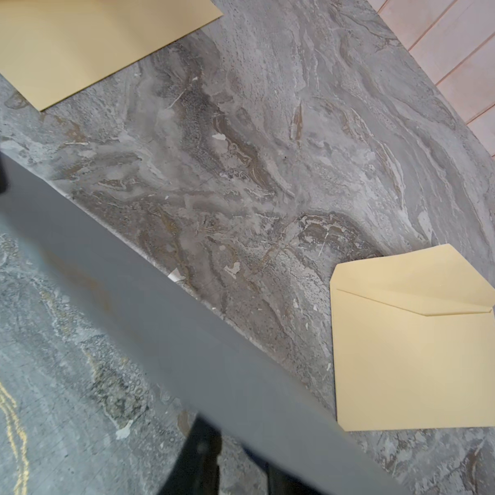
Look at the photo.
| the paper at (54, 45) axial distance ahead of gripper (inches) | 8.3 |
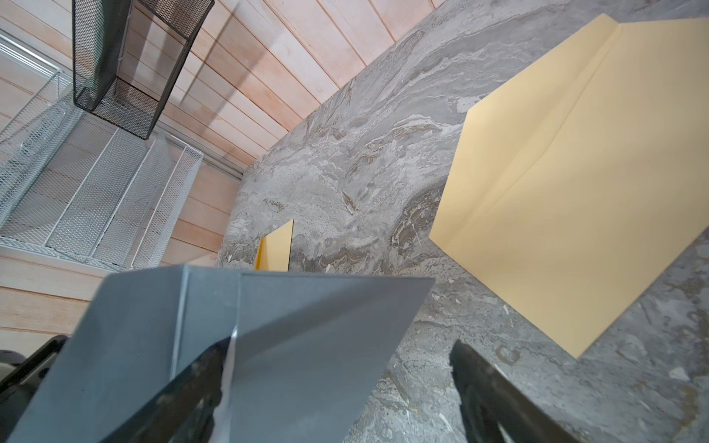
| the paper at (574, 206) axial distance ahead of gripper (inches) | 4.1 |
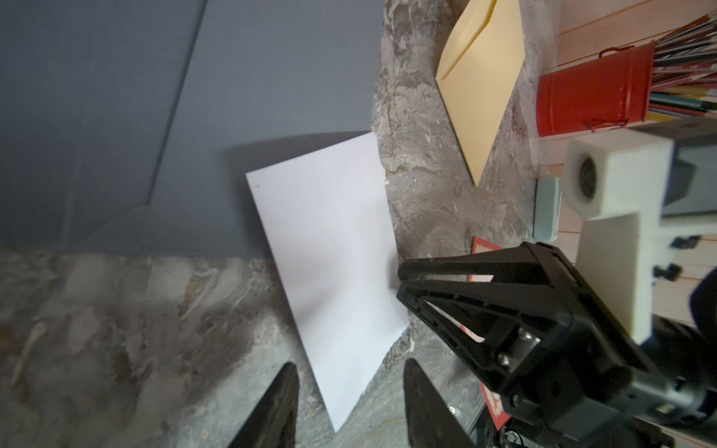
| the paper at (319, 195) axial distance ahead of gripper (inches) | 2.0 |
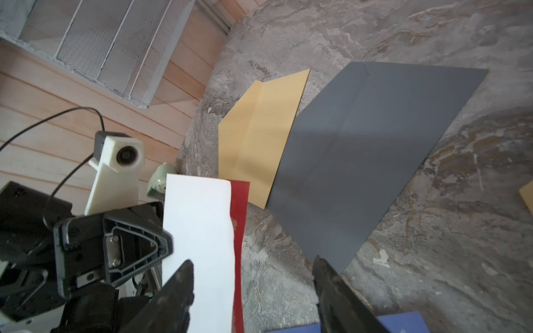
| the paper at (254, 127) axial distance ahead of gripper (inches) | 11.3 |
